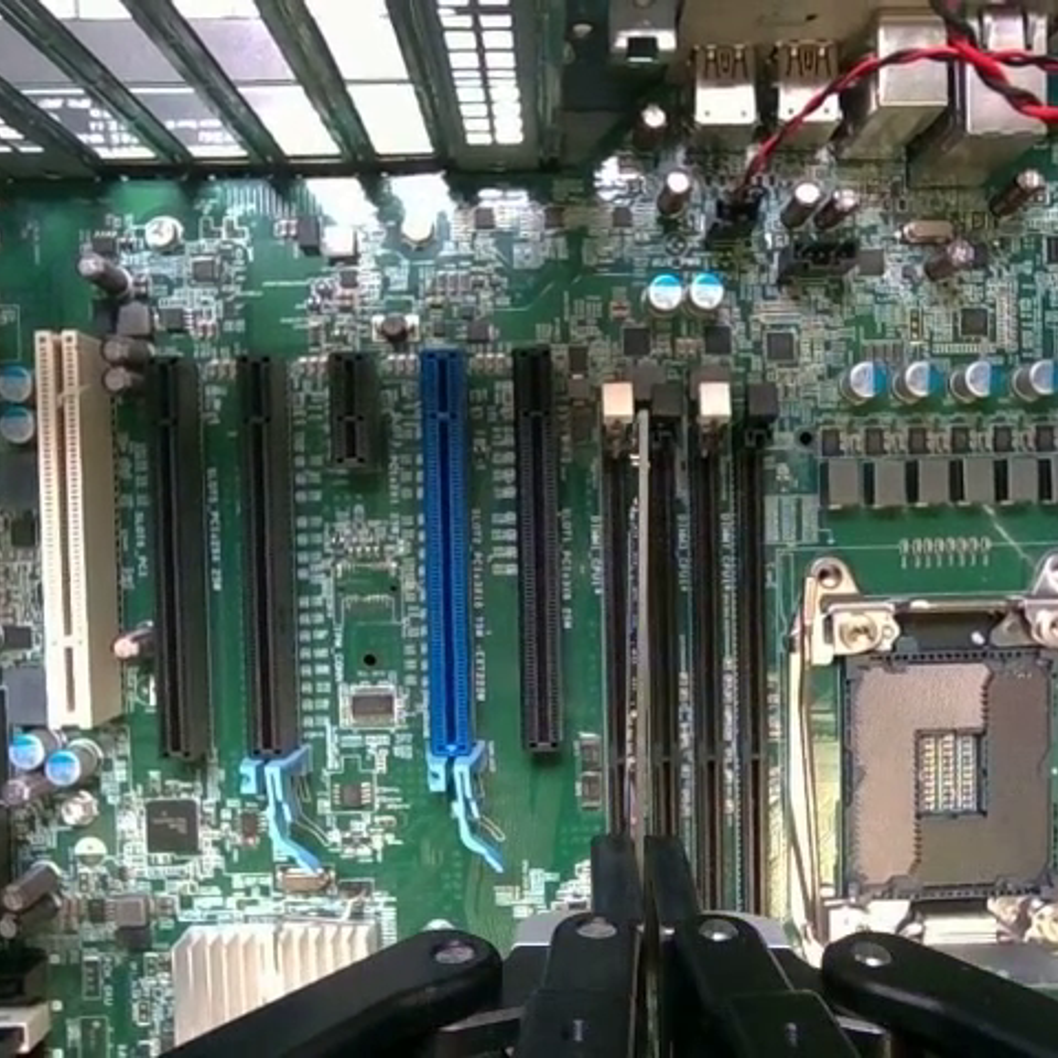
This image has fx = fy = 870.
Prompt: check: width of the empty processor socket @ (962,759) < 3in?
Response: Yes

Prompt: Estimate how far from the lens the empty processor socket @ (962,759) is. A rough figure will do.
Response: ~0.20m

